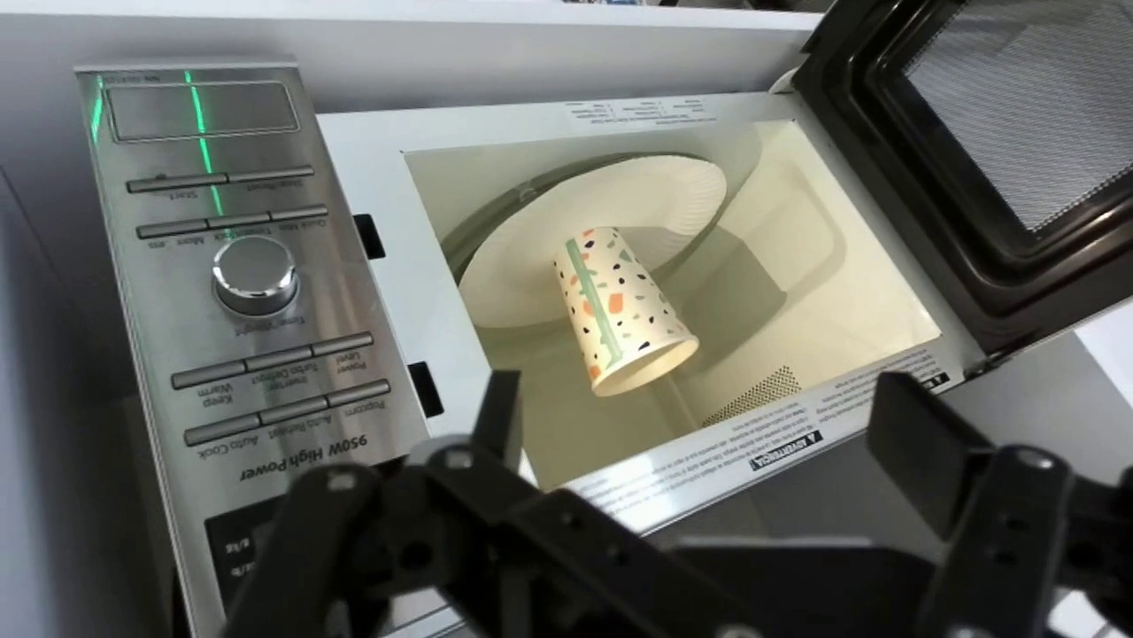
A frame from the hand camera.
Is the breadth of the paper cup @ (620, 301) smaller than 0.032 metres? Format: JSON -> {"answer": false}
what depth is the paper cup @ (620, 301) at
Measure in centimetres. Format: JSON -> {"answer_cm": 47.3}
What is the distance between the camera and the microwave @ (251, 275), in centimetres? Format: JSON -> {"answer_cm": 24.0}
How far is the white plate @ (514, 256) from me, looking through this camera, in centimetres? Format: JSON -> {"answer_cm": 48.4}
